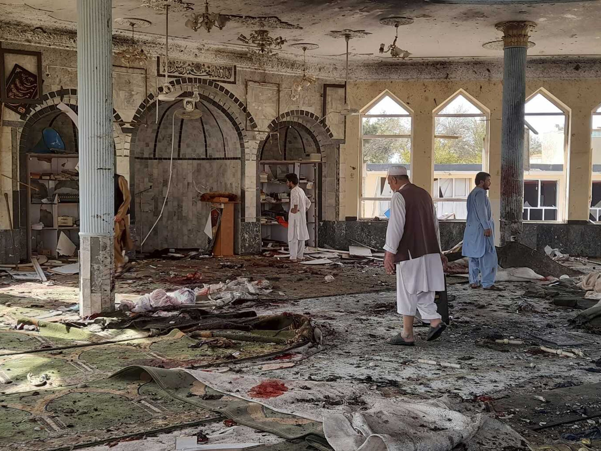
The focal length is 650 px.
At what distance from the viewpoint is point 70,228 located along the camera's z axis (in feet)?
38.4

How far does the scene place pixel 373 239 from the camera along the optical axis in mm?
13586

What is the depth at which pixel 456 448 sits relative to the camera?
330 centimetres

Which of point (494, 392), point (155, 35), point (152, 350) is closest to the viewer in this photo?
point (494, 392)

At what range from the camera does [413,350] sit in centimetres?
551

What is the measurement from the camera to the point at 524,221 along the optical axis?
13358 mm

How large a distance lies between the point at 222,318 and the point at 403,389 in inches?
100

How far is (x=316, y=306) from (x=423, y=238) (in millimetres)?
2206

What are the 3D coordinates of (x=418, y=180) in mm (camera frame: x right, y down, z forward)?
(2475, -941, 13522)

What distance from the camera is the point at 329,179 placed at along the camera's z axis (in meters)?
13.7

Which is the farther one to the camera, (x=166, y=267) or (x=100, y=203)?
(x=166, y=267)

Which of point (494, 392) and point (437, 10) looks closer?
point (494, 392)

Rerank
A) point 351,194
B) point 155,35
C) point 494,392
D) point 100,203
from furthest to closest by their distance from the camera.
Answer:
point 351,194, point 155,35, point 100,203, point 494,392

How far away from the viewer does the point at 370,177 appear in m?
13.9

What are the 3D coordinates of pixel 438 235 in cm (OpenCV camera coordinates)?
(125, 9, 585)

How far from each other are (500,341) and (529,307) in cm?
183

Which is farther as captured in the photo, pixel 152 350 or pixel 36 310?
pixel 36 310

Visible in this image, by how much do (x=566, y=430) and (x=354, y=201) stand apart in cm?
1022

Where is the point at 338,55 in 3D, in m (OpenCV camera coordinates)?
(0.76, -3.42, 13.03)

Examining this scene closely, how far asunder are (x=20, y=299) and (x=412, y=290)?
477cm

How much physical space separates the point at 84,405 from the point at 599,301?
17.7ft

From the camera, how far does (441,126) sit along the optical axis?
45.0 feet

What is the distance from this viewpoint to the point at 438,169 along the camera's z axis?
13.6m
